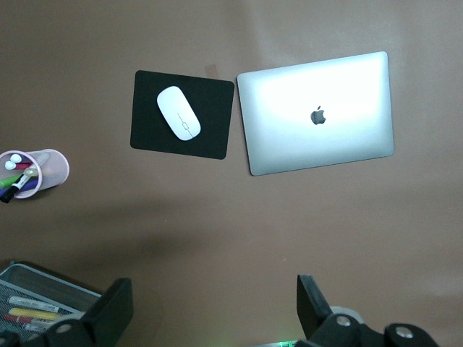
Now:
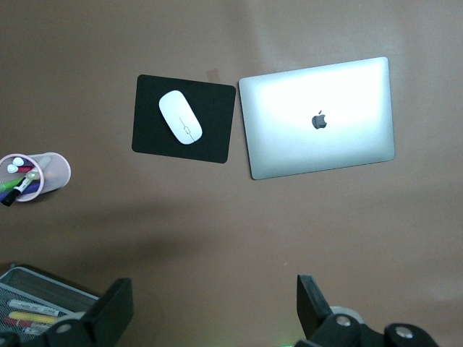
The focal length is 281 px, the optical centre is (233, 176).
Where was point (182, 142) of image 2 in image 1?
[181, 138]
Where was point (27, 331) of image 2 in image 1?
[27, 327]
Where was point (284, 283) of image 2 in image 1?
[283, 278]
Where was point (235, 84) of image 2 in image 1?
[233, 79]
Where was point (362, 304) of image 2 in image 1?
[361, 300]
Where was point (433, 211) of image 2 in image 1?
[432, 206]
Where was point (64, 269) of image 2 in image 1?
[64, 265]
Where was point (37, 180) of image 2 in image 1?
[36, 177]
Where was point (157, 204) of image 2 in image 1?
[156, 200]
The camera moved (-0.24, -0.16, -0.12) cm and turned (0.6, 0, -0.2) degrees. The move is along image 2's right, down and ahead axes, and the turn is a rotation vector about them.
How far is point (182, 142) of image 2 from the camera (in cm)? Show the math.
Same point in image 1: (181, 138)
Lens distortion: small
With the camera's turn undone = (181, 138) rotated by (-0.6, 0, 0.2) degrees = (181, 141)
Disparity in x = 181 - 182 = -1 px, too small to triangulate
Depth ≈ 58.1 cm
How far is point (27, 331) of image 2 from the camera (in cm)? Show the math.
Same point in image 1: (27, 327)
Lens distortion: small
With the camera's turn undone = (27, 327) rotated by (-0.6, 0, 0.2) degrees = (25, 330)
Disparity in x = 25 - 27 = -2 px, too small to triangulate
Depth ≈ 60.9 cm
